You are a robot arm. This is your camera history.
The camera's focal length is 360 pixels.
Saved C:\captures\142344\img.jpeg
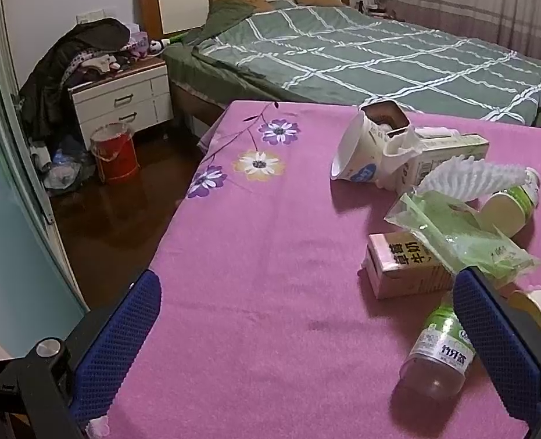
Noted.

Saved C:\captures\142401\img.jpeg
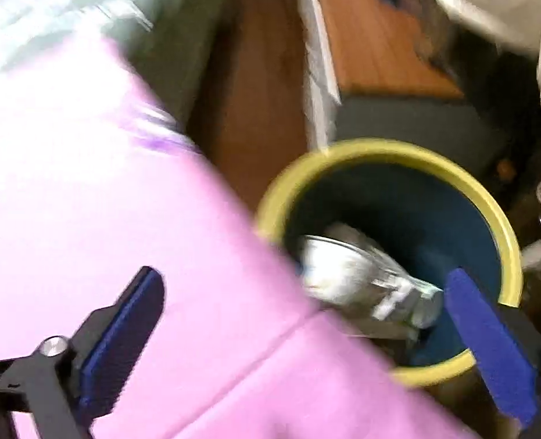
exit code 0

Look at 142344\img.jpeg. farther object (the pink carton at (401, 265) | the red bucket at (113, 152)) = The red bucket.
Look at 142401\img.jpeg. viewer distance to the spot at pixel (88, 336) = 8 cm.
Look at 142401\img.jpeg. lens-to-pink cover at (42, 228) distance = 23 cm.
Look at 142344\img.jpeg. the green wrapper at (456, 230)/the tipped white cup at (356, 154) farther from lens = The tipped white cup.
